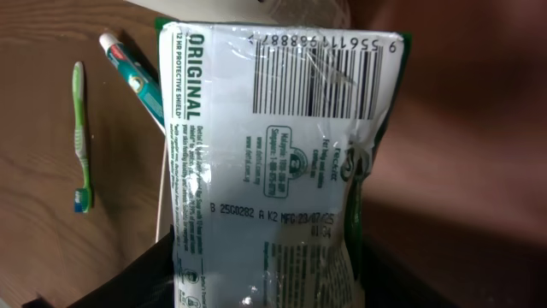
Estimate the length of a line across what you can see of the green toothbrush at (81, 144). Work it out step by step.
Actual size ~ 18.3 cm
Endpoints: (80, 61), (83, 212)
Size in the image = sqrt((83 - 80)**2 + (212 - 61)**2) = 151 px
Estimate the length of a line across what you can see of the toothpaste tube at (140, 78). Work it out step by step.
Actual size ~ 2.1 cm
Endpoints: (130, 86), (147, 73)
Size in the image = sqrt((147 - 130)**2 + (86 - 73)**2) = 21 px
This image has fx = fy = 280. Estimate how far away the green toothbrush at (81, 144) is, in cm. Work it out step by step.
Depth = focal length * actual size / size in the image = 280 * 18.3 / 151 = 33.9 cm
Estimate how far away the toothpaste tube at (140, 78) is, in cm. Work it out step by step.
Depth = focal length * actual size / size in the image = 280 * 2.1 / 21 = 28.0 cm
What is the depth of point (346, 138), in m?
0.060
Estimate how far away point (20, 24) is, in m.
0.420
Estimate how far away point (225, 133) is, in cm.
6.1
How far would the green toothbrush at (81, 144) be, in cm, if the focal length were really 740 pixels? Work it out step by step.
Depth = focal length * actual size / size in the image = 740 * 18.3 / 151 = 89.7 cm
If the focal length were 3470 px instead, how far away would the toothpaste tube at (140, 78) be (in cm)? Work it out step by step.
Depth = focal length * actual size / size in the image = 3470 * 2.1 / 21 = 347.0 cm
